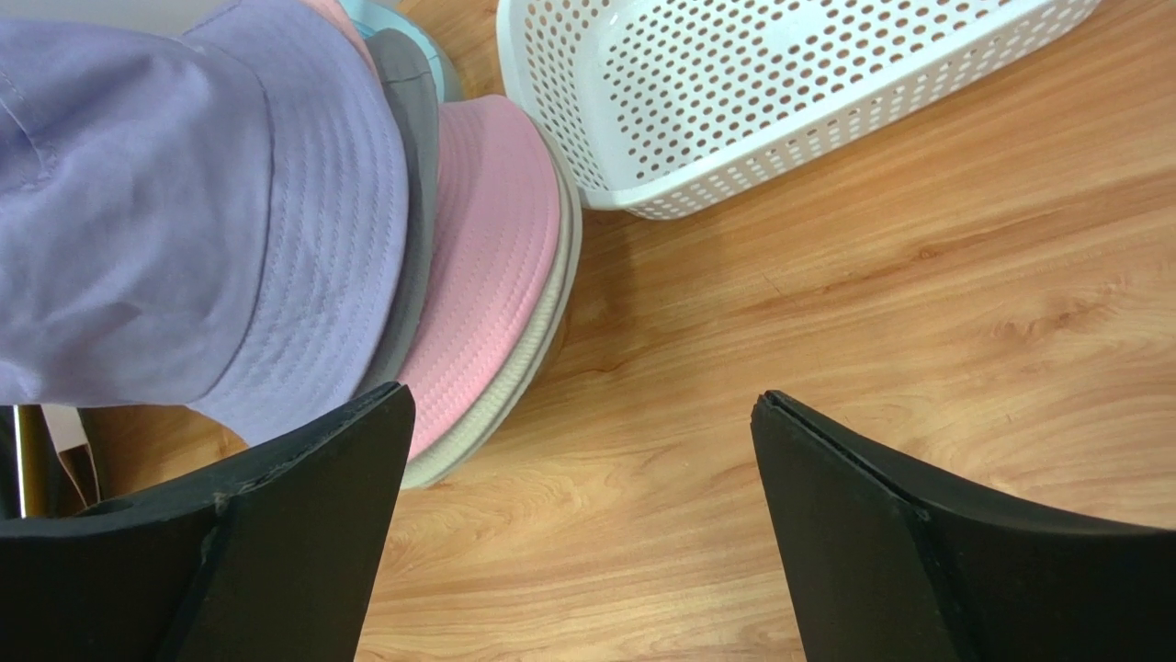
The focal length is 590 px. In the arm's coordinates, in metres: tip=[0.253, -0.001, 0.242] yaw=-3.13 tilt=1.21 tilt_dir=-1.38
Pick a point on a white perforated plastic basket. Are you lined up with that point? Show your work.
White perforated plastic basket: at (692, 95)
Spot straight below the gripper: (762, 456)
Error right in the image ≈ -0.023 m
Error up in the image ≈ 0.254 m
Image right, in the arm's axes = (cos(yaw), sin(yaw)) = (cos(-3.13), sin(-3.13)) = (-1.000, -0.012)
Image up, in the arm's axes = (-sin(yaw), cos(yaw)) = (0.012, -1.000)
Move = error right · image right + error up · image up = -0.023 · (-1.000, -0.012) + 0.254 · (0.012, -1.000) = (0.026, -0.254) m
Goal = tip + move = (0.253, -0.001) + (0.026, -0.254) = (0.279, -0.255) m
Length of the move = √(0.026² + (-0.254)²) = 0.255 m
Lined up (within 0.02 m)? 0.255 ≥ 0.02, so no
